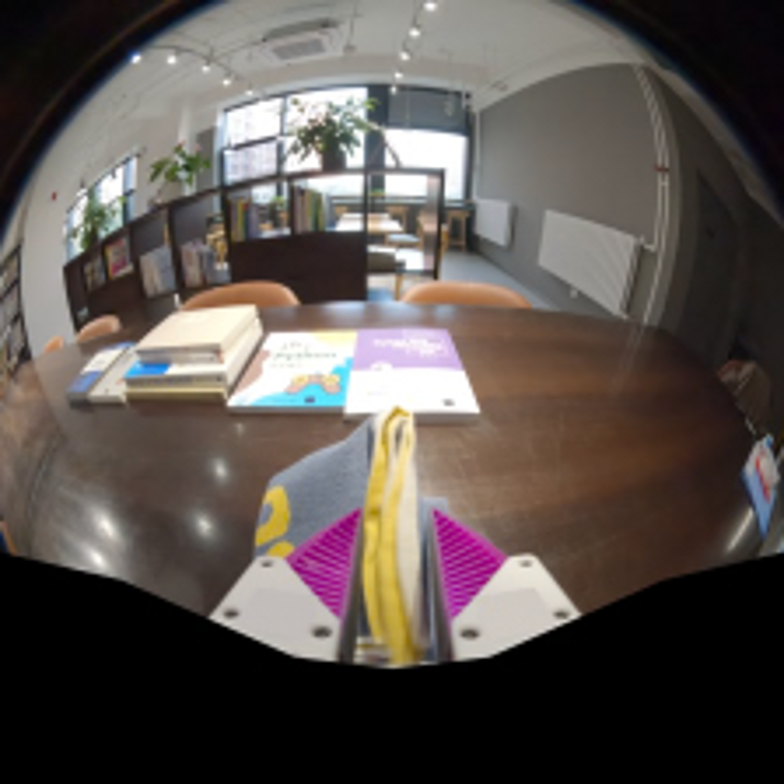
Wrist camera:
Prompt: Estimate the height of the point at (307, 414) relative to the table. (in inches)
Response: approx. 0.0 inches

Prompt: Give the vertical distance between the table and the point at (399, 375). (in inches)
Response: approx. 0.7 inches

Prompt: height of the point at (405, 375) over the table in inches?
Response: approx. 0.7 inches

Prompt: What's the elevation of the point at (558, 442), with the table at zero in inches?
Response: approx. 0.0 inches

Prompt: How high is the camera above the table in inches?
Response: approx. 11.3 inches

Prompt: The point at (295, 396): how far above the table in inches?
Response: approx. 0.6 inches

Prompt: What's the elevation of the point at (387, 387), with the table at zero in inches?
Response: approx. 0.7 inches

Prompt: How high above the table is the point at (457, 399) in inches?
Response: approx. 0.7 inches

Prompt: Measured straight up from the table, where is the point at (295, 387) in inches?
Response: approx. 0.6 inches

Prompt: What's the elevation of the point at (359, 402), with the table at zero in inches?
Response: approx. 0.6 inches

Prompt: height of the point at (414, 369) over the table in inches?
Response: approx. 0.7 inches

